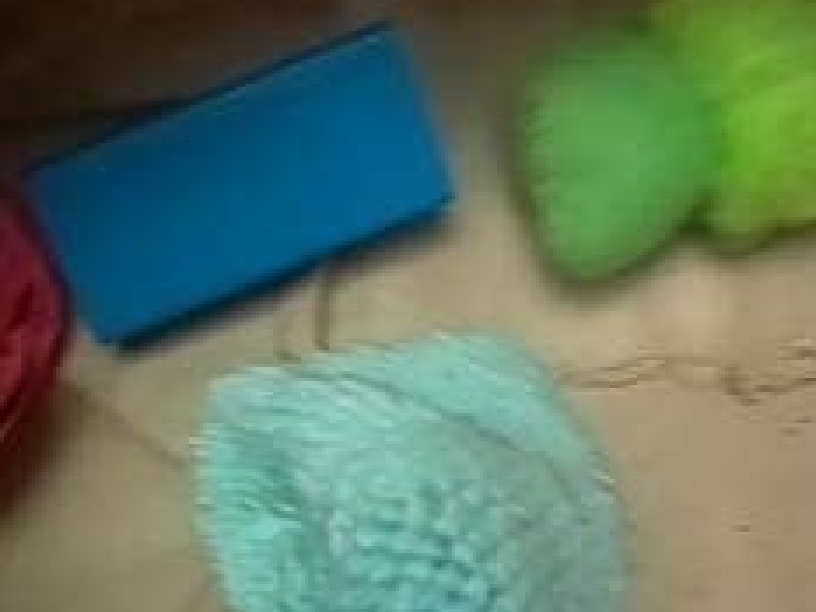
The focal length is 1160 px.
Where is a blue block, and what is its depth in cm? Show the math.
Location: (309, 159)
Edge pixels: (57, 262), (422, 111)
Size in the image = √((422 − 57)² + (262 − 111)²) = 395 px
Physical size ≈ 6.3 cm
Depth = focal length × physical size / size in the image = 1160 × 6.3 / 395 = 18.5 cm
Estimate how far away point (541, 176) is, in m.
0.185
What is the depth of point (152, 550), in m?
0.200
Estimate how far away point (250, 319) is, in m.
0.204
